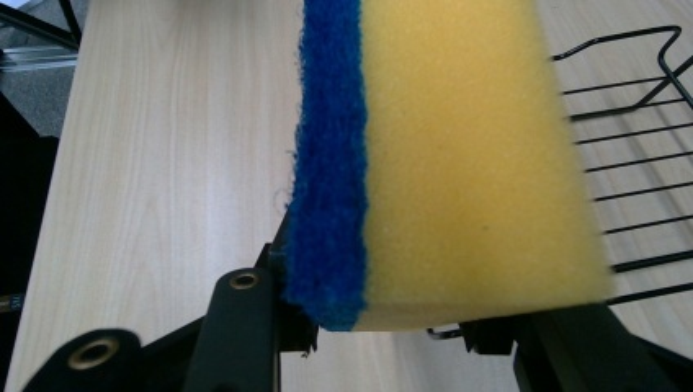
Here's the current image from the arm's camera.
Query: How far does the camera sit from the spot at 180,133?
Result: 25.7 cm
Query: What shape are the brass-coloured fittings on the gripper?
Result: Round rings
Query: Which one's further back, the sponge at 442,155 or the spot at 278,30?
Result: the spot at 278,30
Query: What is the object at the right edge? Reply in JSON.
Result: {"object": "black wire rack"}
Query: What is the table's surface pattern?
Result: The table has a light wood-grain pattern.
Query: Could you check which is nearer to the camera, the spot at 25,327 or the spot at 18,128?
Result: the spot at 25,327
